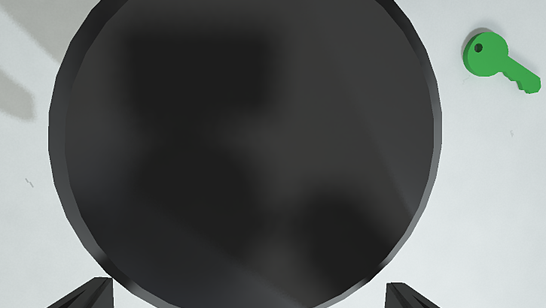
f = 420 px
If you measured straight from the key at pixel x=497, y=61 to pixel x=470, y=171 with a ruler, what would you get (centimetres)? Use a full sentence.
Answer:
Between the key at pixel x=497, y=61 and pixel x=470, y=171, the distance is 5.2 cm.
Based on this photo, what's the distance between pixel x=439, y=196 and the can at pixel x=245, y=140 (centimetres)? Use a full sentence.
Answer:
The Euclidean distance from pixel x=439, y=196 to the can at pixel x=245, y=140 measures 15.8 cm.
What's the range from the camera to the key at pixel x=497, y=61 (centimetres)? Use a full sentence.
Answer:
From the viewpoint of this photo, the key at pixel x=497, y=61 is 19.4 cm away.
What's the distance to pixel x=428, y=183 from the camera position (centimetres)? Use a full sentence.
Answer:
Along the camera's viewing axis, pixel x=428, y=183 is 8.2 cm out.
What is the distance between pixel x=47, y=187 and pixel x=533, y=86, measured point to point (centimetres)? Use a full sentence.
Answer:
Between pixel x=47, y=187 and pixel x=533, y=86, the distance is 22.2 cm.
